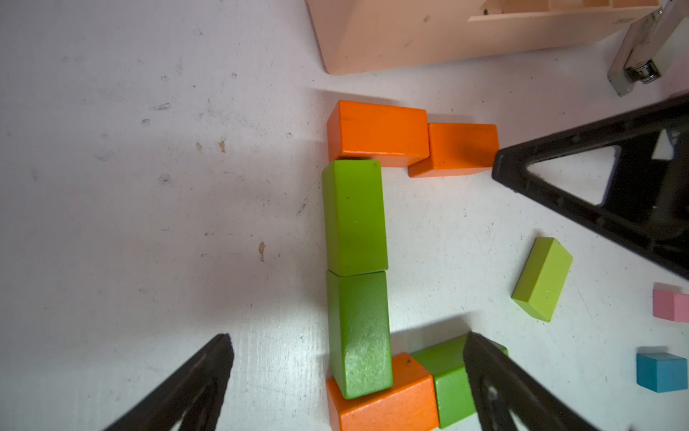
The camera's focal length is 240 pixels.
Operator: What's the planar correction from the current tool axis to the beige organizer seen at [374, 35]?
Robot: right 0.016 m, then up 0.109 m
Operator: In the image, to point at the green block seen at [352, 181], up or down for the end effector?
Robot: up
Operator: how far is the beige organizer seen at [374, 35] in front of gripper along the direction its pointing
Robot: 0.095 m
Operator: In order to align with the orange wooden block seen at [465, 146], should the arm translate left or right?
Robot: right
